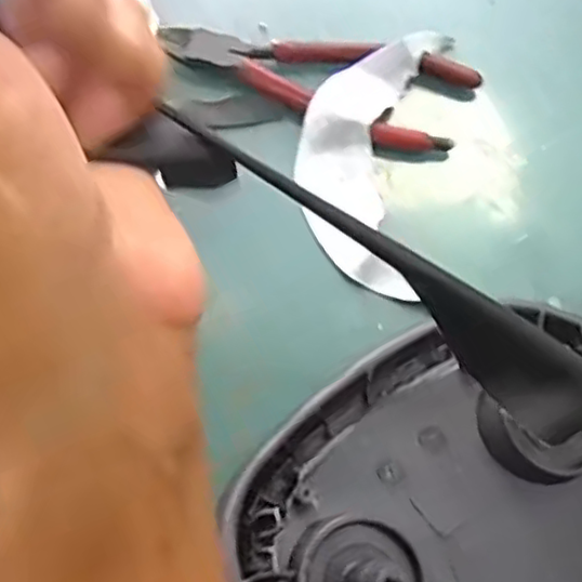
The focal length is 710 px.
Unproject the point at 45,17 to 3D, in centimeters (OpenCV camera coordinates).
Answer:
(-4.3, -4.8, 12.5)

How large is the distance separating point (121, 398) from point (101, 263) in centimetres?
2.4

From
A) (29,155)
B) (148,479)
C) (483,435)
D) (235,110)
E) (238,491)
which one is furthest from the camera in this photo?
(235,110)

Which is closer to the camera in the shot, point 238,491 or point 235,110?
point 238,491

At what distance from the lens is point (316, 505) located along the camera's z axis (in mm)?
230

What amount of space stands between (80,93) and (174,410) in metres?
0.063

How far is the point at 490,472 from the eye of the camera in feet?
0.810

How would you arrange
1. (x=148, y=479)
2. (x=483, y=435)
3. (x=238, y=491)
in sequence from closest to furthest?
(x=148, y=479) → (x=238, y=491) → (x=483, y=435)

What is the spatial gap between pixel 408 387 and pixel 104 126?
0.155 metres

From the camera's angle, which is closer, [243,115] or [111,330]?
[111,330]

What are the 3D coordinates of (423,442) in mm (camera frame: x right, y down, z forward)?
(46, 53, 249)

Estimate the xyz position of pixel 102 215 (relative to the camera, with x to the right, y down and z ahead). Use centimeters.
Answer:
(-3.1, -1.2, 11.5)

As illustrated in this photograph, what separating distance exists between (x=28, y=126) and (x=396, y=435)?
0.179 m

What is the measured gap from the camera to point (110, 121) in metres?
0.141

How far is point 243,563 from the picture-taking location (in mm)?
209

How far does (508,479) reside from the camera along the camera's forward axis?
9.72 inches

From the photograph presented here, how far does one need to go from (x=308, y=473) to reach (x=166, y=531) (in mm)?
101

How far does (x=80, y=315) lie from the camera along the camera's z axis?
4.38 inches

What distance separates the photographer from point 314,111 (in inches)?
13.29

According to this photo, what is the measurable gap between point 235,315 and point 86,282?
19.7cm

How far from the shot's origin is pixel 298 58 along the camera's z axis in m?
0.355

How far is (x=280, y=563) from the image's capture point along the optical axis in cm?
21.6
